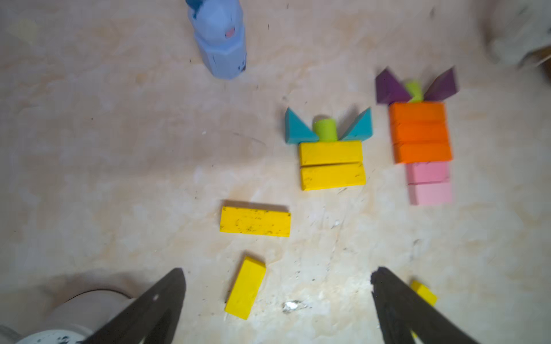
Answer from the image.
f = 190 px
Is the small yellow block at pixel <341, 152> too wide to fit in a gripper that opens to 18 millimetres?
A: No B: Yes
B: Yes

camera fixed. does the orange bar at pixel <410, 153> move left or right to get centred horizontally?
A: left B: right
A: left

